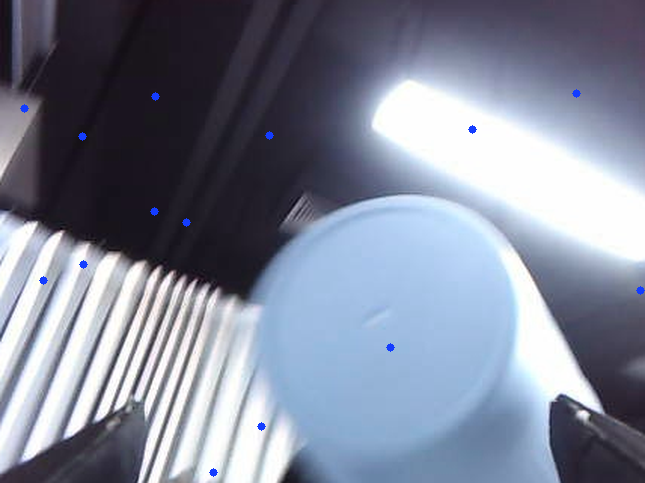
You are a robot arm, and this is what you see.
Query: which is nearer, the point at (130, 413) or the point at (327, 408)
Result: point at (130, 413)
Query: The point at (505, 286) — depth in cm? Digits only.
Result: 14.1
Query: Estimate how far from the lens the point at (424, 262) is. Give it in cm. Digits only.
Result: 15.2
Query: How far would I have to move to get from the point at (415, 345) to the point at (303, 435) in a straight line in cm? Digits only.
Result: 3.2
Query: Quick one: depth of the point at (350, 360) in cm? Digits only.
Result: 15.0
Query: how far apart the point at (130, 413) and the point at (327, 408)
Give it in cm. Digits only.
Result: 4.4
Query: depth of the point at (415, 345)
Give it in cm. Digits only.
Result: 14.4
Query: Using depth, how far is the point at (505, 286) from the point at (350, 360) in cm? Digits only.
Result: 3.7
